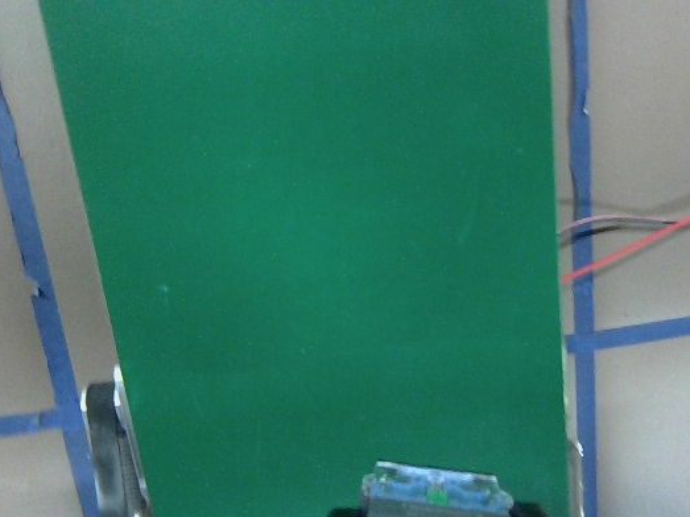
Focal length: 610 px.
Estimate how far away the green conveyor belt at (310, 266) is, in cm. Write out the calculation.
Actual size ≈ 14.7 cm
Edge pixels: (110, 311), (553, 213)
Apparent size = √((553 − 110)² + (311 − 213)²) = 454 px
Depth = focal length × actual size / apparent size = 610 × 14.7 / 454 = 19.8 cm
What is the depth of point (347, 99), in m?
0.19
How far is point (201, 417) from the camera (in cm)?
20.6
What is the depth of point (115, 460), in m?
0.23
